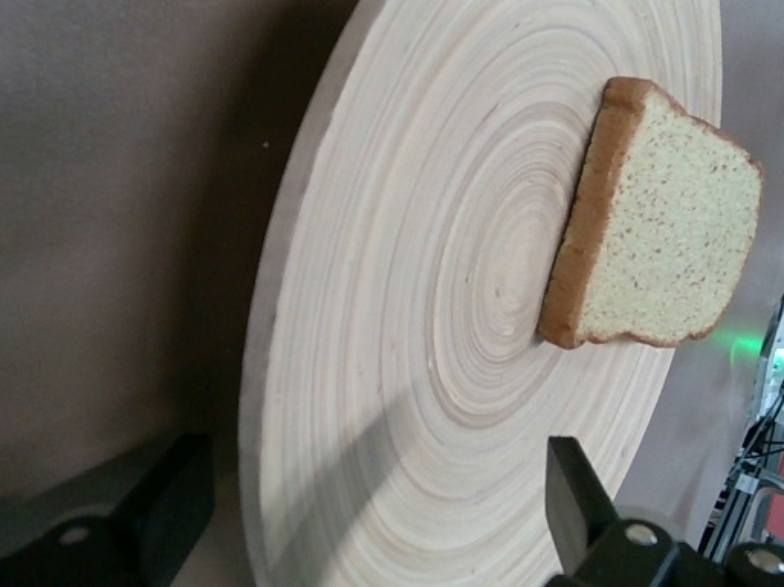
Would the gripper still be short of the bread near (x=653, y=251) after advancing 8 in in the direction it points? No.
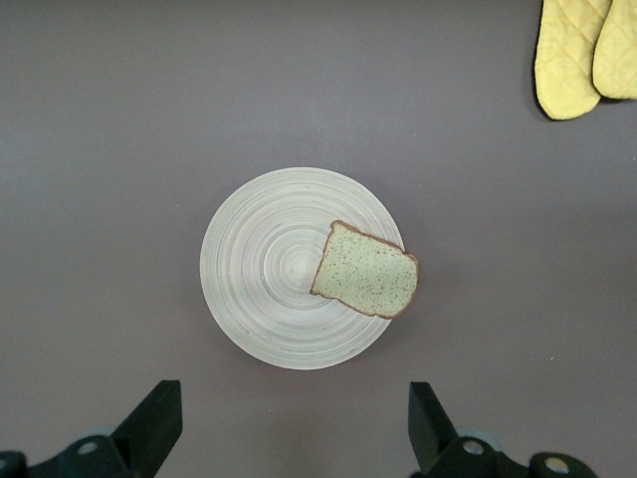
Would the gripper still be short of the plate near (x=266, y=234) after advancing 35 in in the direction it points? No.
